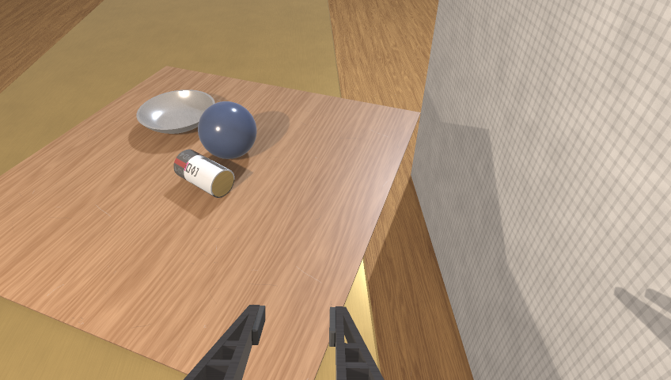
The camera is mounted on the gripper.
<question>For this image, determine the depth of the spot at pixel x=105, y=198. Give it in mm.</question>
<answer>433</answer>
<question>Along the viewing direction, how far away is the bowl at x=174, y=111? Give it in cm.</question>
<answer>55.5</answer>
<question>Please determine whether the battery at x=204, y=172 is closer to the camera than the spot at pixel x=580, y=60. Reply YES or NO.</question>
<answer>YES</answer>
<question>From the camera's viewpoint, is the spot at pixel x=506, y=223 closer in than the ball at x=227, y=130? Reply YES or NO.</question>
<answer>NO</answer>
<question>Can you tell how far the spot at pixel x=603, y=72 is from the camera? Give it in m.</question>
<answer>0.531</answer>
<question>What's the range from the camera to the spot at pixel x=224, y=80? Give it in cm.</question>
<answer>63.0</answer>
